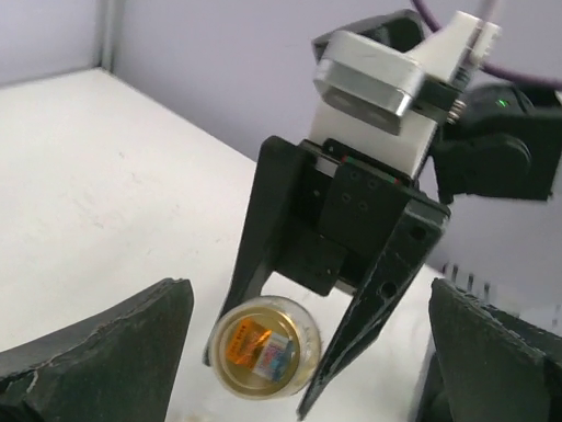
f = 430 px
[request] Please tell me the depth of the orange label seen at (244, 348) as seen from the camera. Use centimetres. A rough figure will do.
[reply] Roughly 18 centimetres.
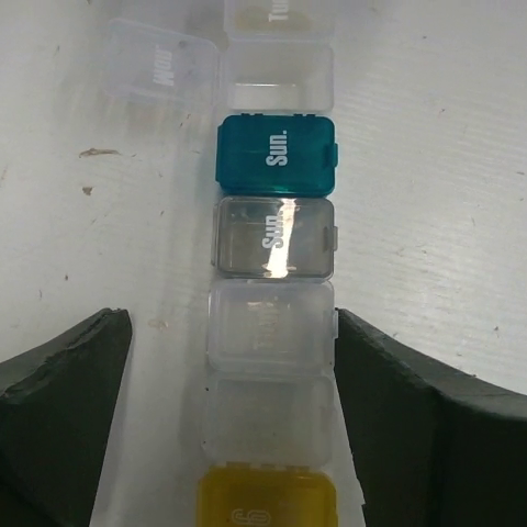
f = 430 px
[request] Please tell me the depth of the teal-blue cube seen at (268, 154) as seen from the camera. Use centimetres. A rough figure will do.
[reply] Roughly 14 centimetres.
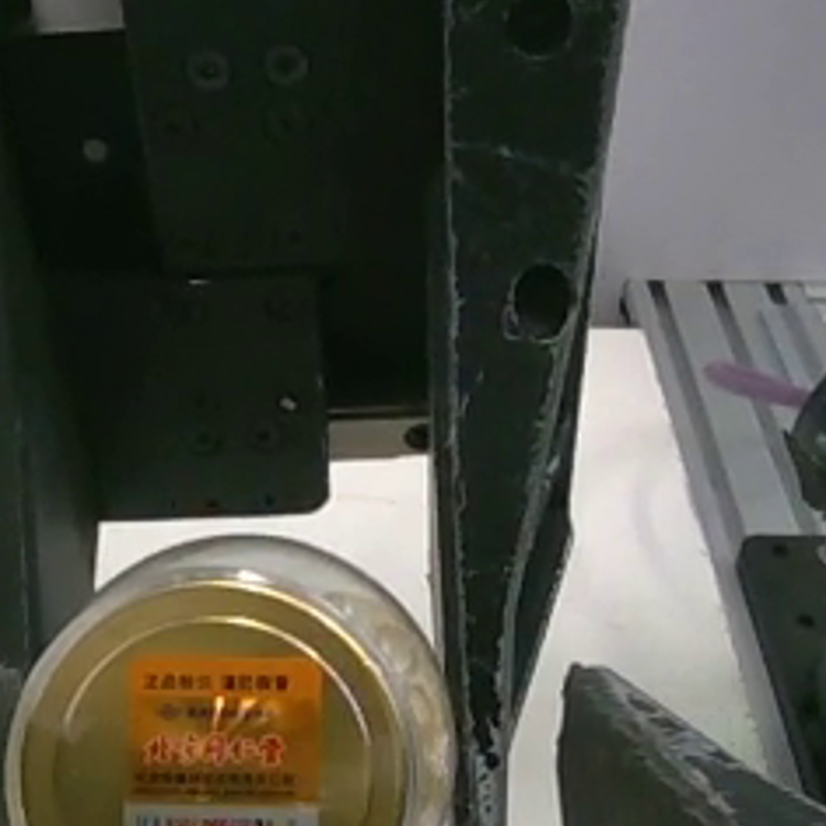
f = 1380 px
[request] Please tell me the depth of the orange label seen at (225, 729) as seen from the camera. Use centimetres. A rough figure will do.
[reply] Roughly 13 centimetres.
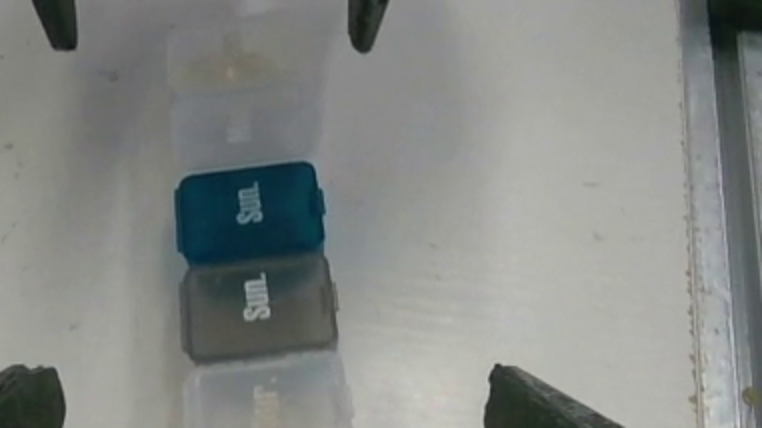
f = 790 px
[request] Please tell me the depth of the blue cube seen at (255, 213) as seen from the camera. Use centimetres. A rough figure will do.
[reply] Roughly 21 centimetres.
